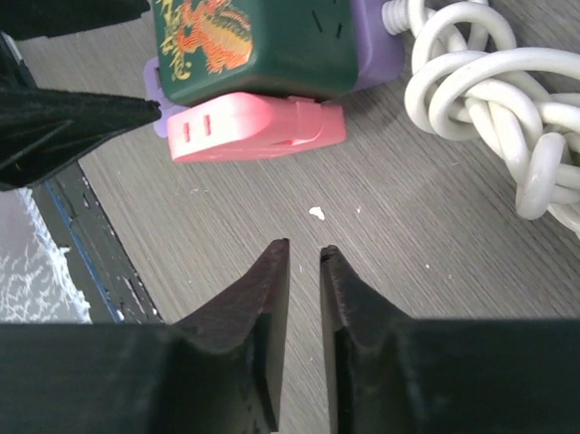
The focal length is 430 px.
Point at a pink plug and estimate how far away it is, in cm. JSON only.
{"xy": [244, 125], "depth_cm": 14.6}
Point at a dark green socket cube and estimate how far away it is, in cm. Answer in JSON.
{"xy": [253, 13], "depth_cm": 13.3}
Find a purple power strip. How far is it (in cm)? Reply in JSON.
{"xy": [380, 50], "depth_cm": 18.1}
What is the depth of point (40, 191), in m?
0.451
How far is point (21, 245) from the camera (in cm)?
50.8
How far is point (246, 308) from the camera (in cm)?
8.8
